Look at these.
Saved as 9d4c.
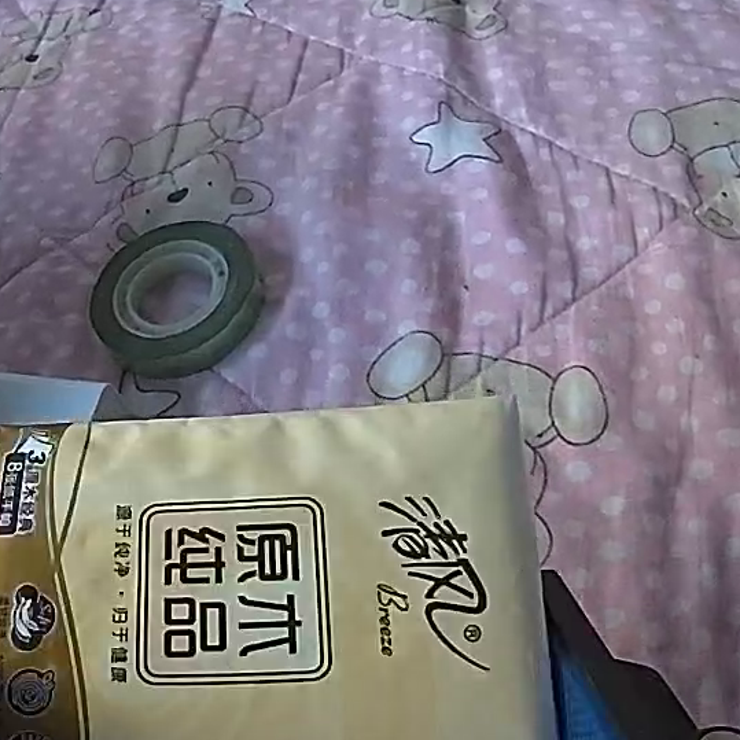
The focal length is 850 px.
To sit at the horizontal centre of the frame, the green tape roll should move right.
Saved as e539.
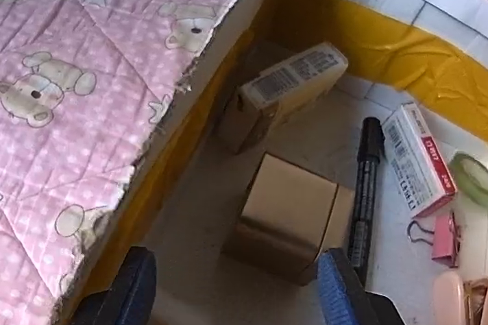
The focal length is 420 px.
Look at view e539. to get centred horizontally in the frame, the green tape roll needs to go left.
